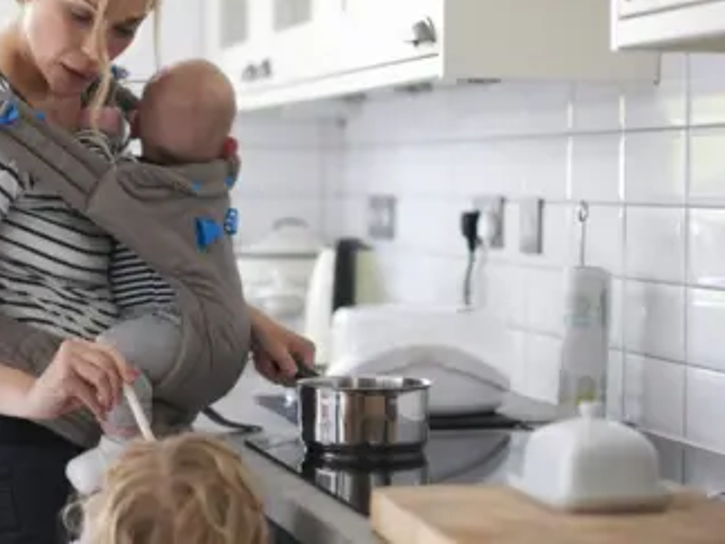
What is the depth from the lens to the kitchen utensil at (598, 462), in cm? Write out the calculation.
Opposite edges: (509, 483), (663, 484)
Actual span across the view ~ 13.5 cm
Apparent span = sqrt((663 - 509)**2 + (484 - 483)**2) = 154 px
Focal length ~ 1510 px
Depth = focal length * actual span / apparent span = 1510 * 13.5 / 154 = 132.4 cm
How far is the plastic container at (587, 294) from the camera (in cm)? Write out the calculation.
Opposite edges: (584, 200), (572, 412)
Actual span across the view ~ 29.8 cm
Apparent span = sqrt((584 - 572)**2 + (412 - 200)**2) = 212 px
Depth = focal length * actual span / apparent span = 1510 * 29.8 / 212 = 212.3 cm
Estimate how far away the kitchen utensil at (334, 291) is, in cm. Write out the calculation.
Opposite edges: (375, 252), (304, 334)
Actual span across the view ~ 22.4 cm
Apparent span = sqrt((375 - 304)**2 + (334 - 252)**2) = 108 px
Depth = focal length * actual span / apparent span = 1510 * 22.4 / 108 = 313.2 cm
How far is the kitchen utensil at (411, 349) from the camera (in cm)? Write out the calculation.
Opposite edges: (331, 355), (511, 362)
Actual span across the view ~ 26.2 cm
Apparent span = sqrt((511 - 331)**2 + (362 - 355)**2) = 180 px
Depth = focal length * actual span / apparent span = 1510 * 26.2 / 180 = 219.8 cm
